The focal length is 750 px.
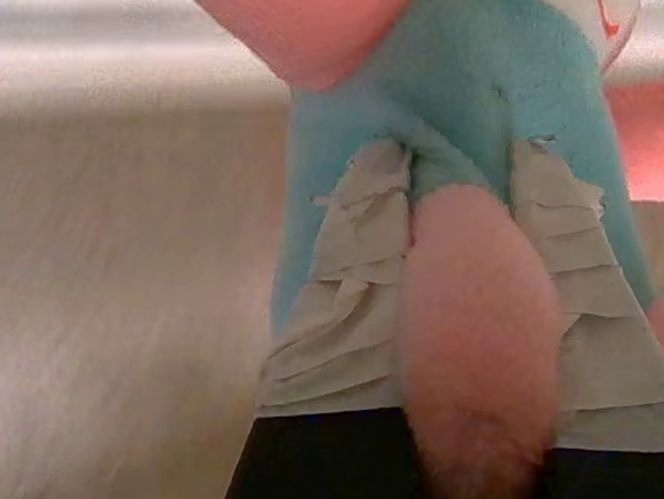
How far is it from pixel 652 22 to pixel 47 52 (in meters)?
0.33

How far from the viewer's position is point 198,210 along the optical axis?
1.408 feet

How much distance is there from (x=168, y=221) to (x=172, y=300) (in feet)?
0.17

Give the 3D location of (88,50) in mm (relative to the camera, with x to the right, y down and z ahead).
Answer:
(-100, -82, 306)

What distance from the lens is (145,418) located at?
1.552ft

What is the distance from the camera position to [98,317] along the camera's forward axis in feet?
1.42

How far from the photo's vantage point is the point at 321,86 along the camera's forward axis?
0.406 feet

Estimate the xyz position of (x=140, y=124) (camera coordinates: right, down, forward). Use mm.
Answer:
(-101, -67, 395)

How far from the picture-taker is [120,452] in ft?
1.57

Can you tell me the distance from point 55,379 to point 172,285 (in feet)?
0.27

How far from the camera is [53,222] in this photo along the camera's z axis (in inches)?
15.71

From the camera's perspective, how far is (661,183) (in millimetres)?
161

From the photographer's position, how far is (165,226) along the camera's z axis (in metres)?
0.42

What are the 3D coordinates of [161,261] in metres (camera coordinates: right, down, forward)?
(-0.097, 0.006, 0.433)

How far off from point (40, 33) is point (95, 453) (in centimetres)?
27.4

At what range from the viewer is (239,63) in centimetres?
32.9
